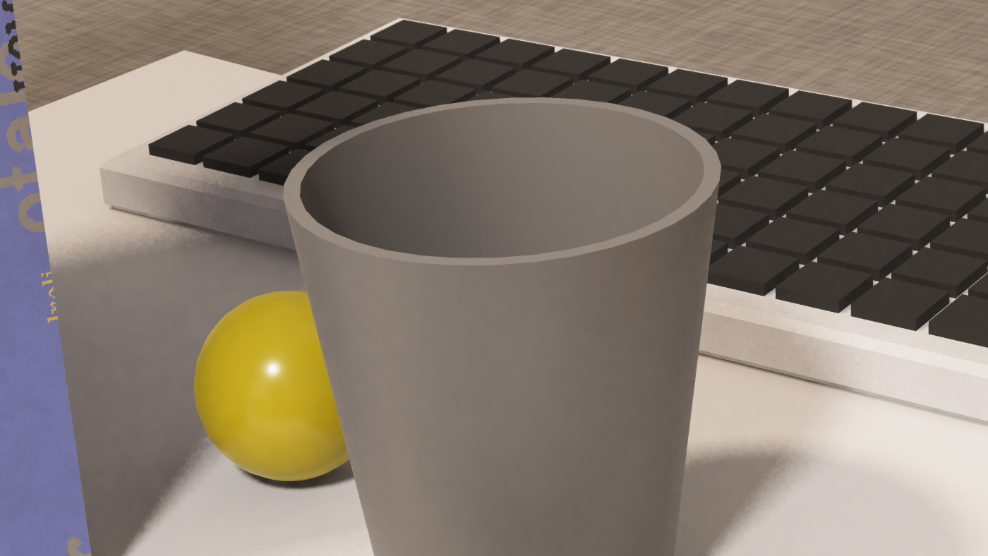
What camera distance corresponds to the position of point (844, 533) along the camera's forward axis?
0.521 meters

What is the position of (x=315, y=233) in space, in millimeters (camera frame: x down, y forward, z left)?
(-8, 455, 31)

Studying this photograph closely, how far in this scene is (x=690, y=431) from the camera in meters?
0.564

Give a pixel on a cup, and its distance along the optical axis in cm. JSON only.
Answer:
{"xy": [512, 347], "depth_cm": 44.7}

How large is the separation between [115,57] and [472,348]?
1.277 ft

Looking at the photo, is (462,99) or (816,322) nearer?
(816,322)

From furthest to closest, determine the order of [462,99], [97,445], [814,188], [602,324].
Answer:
[462,99] > [814,188] > [97,445] > [602,324]

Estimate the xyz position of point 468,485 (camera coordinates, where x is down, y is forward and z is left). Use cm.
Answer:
(3.7, 46.4, 0.5)

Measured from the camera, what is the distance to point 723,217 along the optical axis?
0.626m

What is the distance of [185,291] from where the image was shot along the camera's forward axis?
2.123ft

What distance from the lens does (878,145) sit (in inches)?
26.24

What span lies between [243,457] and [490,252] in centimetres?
7.0

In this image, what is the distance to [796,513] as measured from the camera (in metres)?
0.530

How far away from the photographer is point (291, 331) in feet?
1.755

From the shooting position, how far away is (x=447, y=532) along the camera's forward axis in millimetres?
472

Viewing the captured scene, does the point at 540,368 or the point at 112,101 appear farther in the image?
the point at 112,101

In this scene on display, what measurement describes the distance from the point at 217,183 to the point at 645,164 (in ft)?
0.660

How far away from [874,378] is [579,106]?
0.353ft
